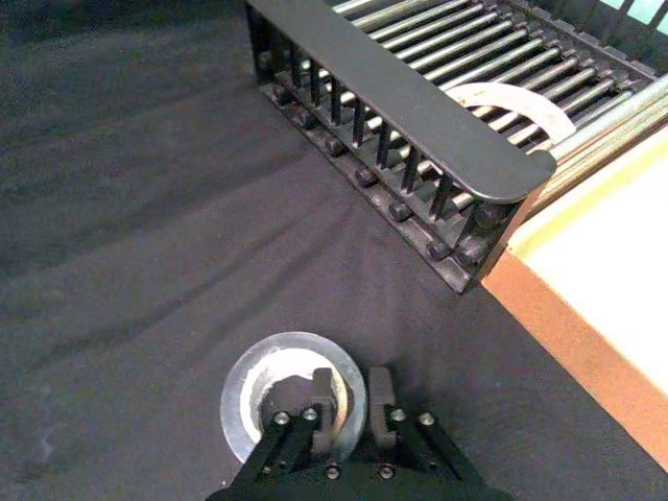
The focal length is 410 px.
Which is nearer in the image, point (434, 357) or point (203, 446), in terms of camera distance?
point (203, 446)

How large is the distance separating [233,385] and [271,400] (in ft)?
0.07

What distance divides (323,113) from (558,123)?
150 millimetres

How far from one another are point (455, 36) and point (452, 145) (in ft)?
0.75

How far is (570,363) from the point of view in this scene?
0.630 feet

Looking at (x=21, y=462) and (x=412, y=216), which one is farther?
(x=412, y=216)

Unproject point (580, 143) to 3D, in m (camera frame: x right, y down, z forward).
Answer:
(0.103, -0.048, 0.172)

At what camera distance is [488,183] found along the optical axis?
14.5 cm

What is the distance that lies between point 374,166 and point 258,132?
9.5 cm

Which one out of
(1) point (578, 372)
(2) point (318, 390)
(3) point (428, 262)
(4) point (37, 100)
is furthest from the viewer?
(4) point (37, 100)

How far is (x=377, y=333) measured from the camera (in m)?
0.21

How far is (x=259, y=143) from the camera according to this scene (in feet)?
0.92

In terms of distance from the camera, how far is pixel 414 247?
0.759 ft

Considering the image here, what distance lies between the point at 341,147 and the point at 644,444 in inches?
8.53

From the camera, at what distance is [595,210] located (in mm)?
246

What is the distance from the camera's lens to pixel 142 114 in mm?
297

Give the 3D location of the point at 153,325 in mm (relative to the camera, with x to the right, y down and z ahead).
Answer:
(-94, 35, 210)

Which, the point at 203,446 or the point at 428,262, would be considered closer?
the point at 203,446

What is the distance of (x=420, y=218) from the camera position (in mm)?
227

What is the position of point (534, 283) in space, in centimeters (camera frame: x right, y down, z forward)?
(9.0, 1.2, 18.6)

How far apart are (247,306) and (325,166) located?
0.352 ft

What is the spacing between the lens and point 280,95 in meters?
0.29

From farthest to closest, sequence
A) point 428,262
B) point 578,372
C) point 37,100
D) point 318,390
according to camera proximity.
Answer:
point 37,100, point 428,262, point 578,372, point 318,390
